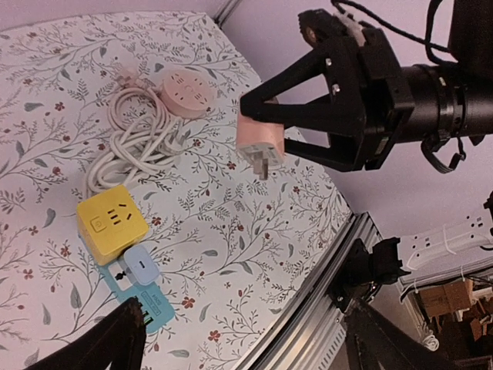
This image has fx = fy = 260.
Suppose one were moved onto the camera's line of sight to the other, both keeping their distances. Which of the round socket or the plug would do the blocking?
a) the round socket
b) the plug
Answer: b) the plug
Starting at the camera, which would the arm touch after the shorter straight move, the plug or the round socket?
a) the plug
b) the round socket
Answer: a) the plug
